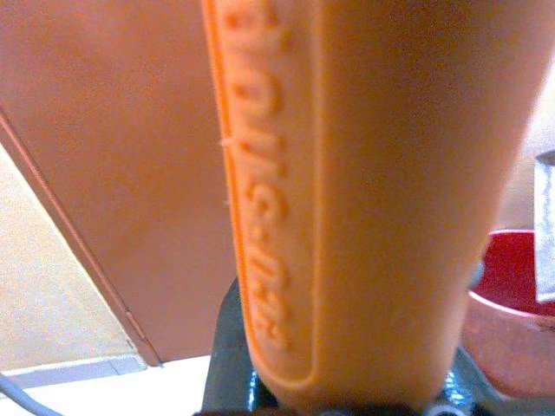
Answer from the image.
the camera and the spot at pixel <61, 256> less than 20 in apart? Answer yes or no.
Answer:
No
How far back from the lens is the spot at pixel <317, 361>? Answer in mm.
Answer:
62
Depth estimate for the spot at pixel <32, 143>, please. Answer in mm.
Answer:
769
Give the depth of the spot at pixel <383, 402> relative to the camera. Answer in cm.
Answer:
6.4
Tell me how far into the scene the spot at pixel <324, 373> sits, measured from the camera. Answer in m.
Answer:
0.063
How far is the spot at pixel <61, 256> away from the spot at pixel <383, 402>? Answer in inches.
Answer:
43.0
